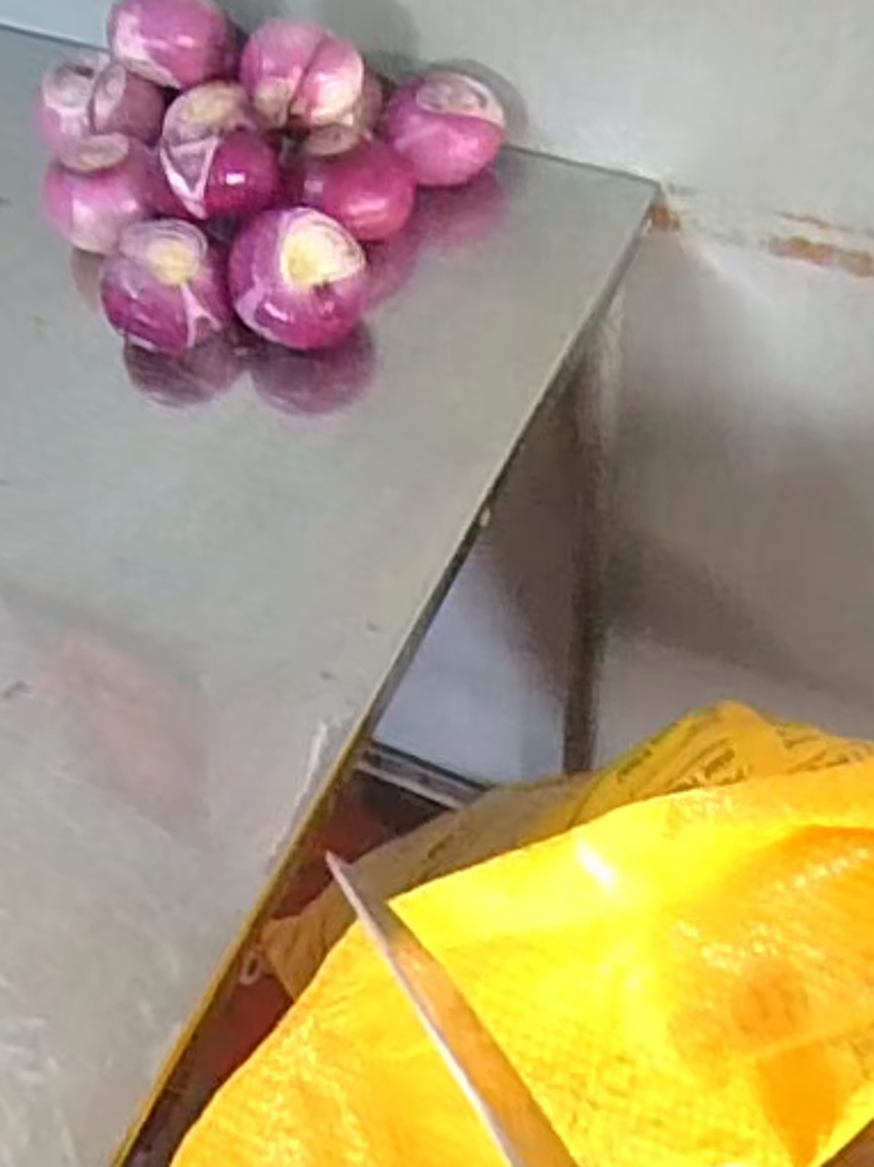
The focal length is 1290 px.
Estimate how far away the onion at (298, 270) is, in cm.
52.4
